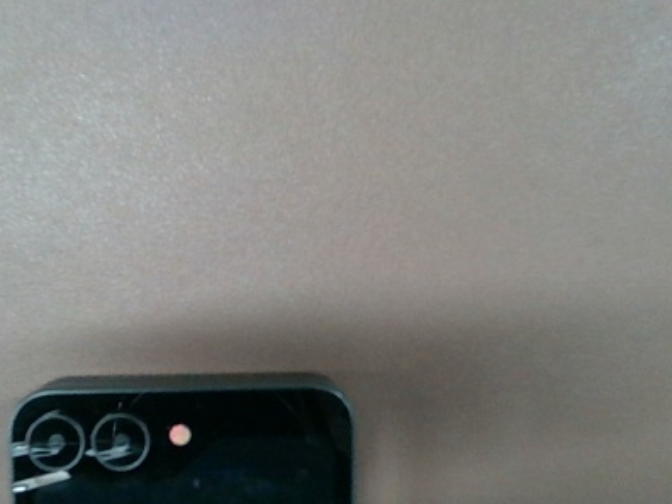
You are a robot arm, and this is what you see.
How far into the scene is the squarish black folded phone seen at (185,487), counting from the camera? Give it in m. Just the number.
0.124
Tell me the distance between the squarish black folded phone seen at (185,487) and point (360,257). Give it in m. Just the number.
0.063
Is point (50,141) less than 0.34 m from the camera? (Y/N)
Y
Depth estimate for point (401,367), please. Give it in m. Just the number.
0.151
What is the depth value of point (279,41)? Give it in m. Just the number.
0.148
What's the distance from my viewpoint to point (22,270)? Give it in m. Just the number.
0.139
